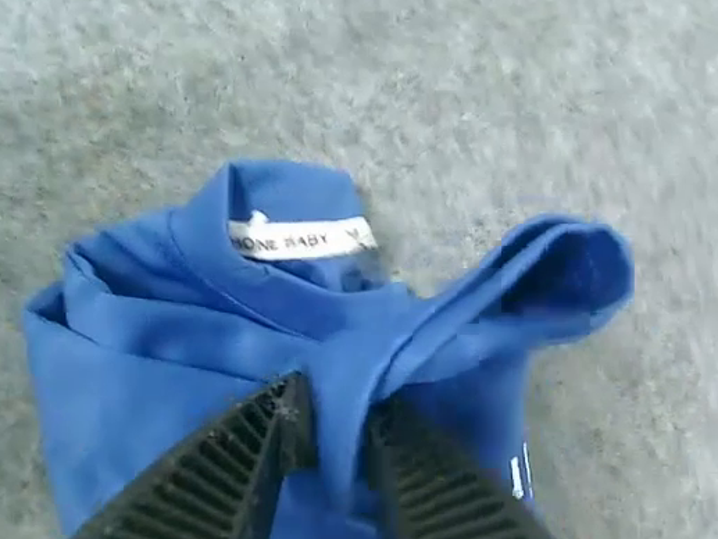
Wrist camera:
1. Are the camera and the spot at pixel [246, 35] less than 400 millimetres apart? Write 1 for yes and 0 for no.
1
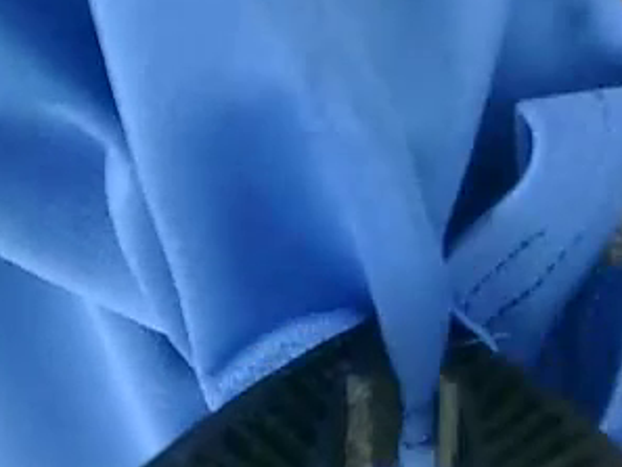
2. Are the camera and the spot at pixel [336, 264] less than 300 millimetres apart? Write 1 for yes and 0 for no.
1
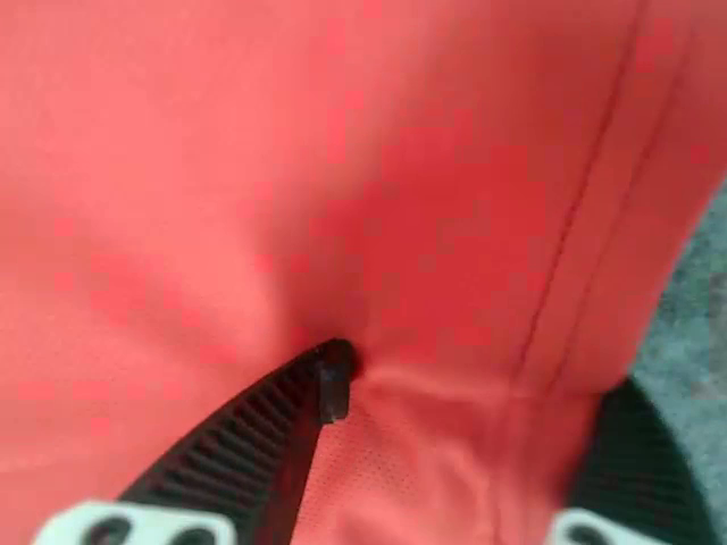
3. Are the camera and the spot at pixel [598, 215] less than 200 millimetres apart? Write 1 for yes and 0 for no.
1
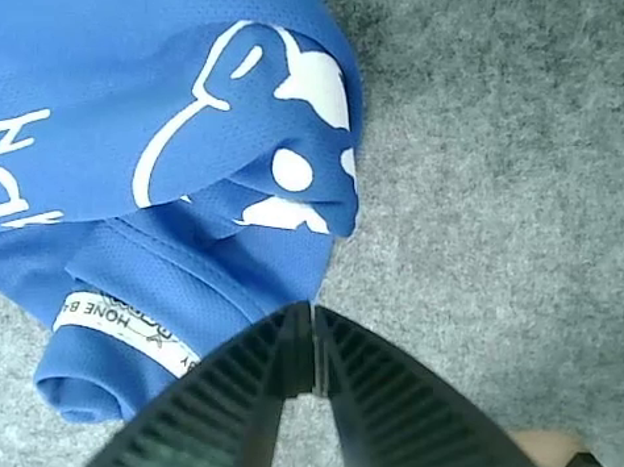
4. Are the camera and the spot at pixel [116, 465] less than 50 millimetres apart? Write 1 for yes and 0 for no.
0
